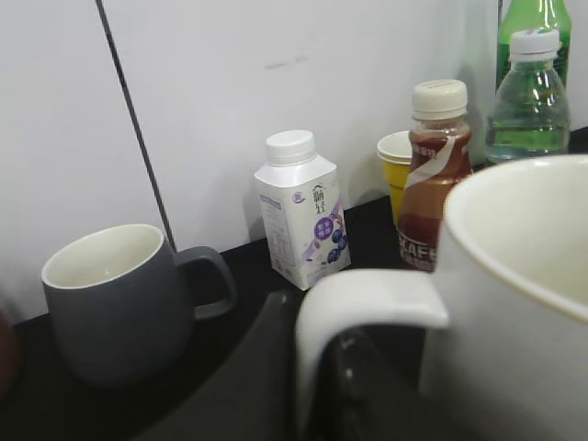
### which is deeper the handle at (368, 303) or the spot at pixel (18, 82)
the spot at pixel (18, 82)

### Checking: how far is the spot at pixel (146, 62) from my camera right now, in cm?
around 36.0 centimetres

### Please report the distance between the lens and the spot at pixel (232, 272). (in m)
around 0.404 metres

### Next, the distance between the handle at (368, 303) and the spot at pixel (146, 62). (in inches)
around 13.1 inches

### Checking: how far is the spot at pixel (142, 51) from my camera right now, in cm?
around 35.7 centimetres

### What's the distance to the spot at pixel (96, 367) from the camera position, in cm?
around 29.0 centimetres

